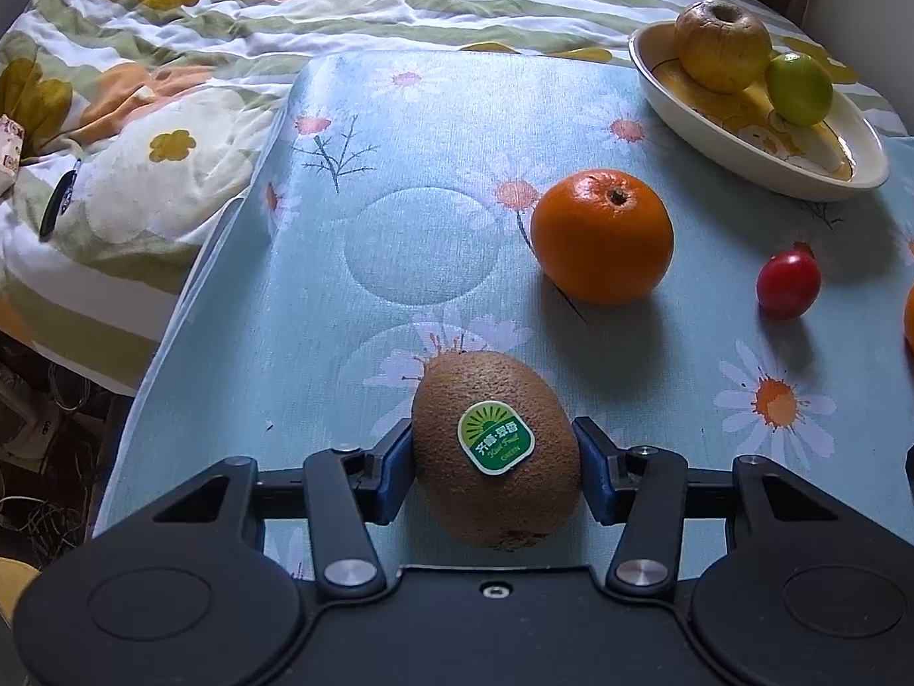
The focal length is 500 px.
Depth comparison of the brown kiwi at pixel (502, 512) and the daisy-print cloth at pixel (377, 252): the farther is the daisy-print cloth.
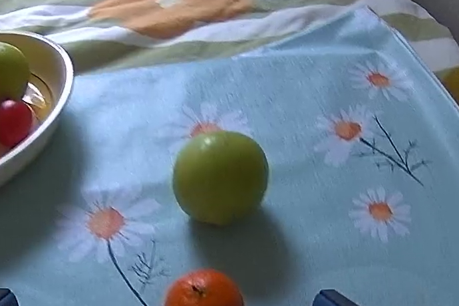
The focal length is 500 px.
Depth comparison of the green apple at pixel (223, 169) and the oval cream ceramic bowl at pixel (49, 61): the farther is the oval cream ceramic bowl.
